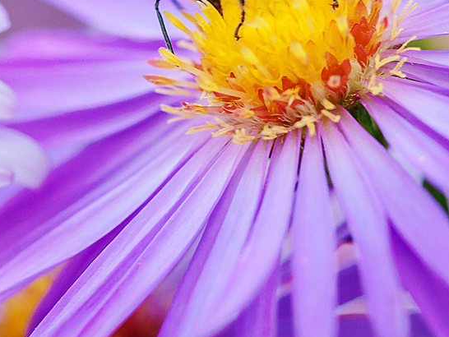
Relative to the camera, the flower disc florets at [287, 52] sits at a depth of 2 inches.
